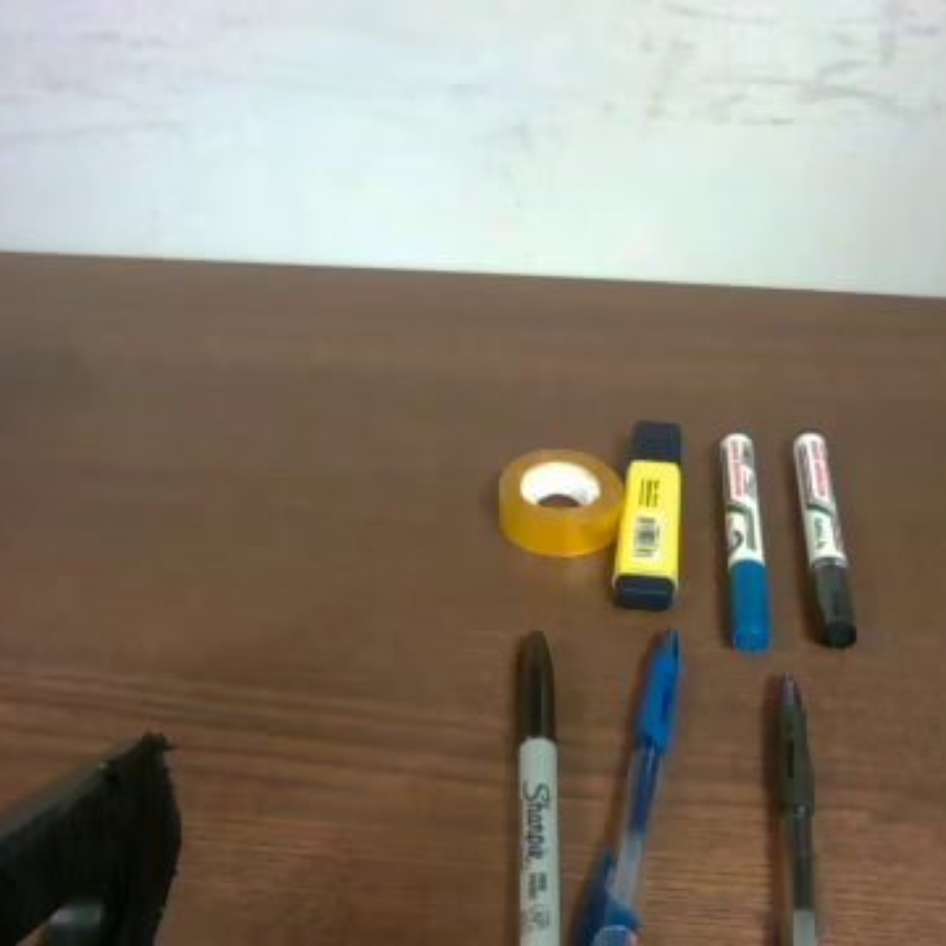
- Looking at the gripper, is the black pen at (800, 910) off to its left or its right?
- My answer: right.
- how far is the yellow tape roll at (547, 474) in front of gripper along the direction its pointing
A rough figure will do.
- 11 inches or so.
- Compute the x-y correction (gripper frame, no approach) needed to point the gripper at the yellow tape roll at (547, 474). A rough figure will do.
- Shift 1 inch to the left and 4 inches down.
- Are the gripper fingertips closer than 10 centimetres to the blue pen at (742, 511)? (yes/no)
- No.
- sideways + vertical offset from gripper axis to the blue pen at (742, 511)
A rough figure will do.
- The in-plane displacement from the gripper axis to the blue pen at (742, 511) amounts to 2 inches right and 4 inches down.
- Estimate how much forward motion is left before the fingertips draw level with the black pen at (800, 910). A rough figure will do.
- Looks like 4 inches.
